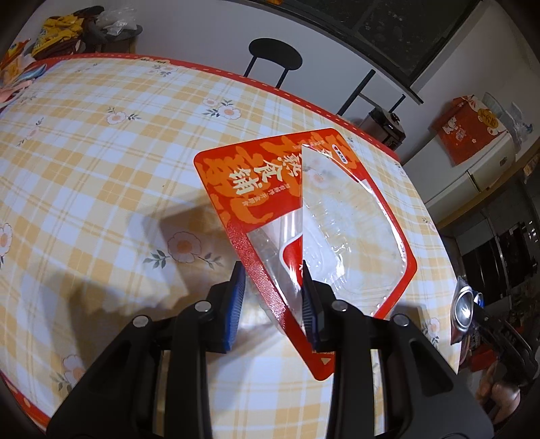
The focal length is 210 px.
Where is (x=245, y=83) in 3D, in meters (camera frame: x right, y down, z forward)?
(-0.053, -0.281, 0.374)

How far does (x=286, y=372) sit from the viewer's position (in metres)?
0.150

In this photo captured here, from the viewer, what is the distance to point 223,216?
101mm

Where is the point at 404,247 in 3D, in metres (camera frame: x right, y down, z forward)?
(0.103, 0.024, 0.136)

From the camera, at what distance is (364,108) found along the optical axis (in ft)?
4.065

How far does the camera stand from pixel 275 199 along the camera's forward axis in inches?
4.51

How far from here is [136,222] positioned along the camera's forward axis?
0.165 m

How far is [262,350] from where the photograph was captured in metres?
0.154

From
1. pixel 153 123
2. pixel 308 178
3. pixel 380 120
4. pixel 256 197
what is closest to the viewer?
pixel 256 197

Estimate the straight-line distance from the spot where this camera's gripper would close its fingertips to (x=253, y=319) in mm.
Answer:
68

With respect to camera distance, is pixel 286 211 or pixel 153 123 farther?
pixel 153 123

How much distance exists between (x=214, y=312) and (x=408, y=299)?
315mm

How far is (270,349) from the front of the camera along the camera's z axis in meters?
0.157

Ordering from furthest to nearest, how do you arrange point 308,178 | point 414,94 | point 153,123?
point 414,94 → point 153,123 → point 308,178

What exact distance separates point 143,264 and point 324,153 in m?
0.172

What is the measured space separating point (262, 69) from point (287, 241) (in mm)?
1245

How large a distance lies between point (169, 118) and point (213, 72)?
21.1 cm

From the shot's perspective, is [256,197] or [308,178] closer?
[256,197]

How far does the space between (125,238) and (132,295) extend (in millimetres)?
52

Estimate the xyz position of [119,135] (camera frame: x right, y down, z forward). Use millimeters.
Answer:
(-190, -102, 198)

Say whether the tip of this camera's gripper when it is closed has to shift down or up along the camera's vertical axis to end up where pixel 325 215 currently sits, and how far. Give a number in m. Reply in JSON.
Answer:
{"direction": "up", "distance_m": 0.035}

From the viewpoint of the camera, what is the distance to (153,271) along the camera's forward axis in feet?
0.497

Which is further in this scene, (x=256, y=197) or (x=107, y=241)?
(x=107, y=241)

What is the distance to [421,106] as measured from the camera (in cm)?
114.4

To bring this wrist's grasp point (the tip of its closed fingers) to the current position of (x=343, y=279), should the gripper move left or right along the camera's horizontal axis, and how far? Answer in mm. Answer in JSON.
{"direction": "right", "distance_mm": 46}

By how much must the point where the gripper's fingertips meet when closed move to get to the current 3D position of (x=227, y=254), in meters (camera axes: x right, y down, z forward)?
(-0.040, 0.001, 0.057)

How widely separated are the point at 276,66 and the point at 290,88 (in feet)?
0.603
